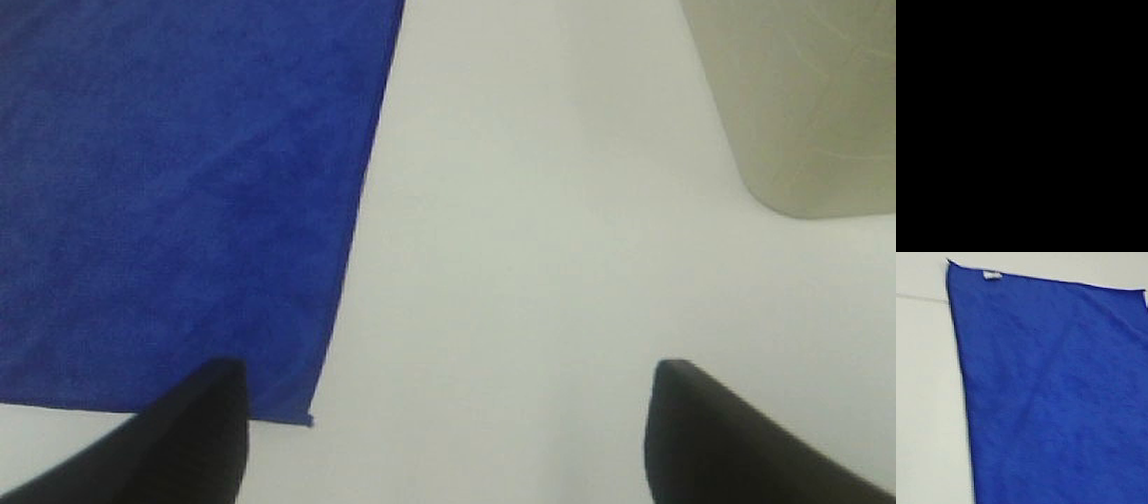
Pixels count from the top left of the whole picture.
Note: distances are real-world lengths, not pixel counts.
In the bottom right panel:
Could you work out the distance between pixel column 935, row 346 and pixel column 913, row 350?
Around 1.2 inches.
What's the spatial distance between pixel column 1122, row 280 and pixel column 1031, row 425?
Estimated: 16.1 inches.
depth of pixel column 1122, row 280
It's 34.3 inches away.
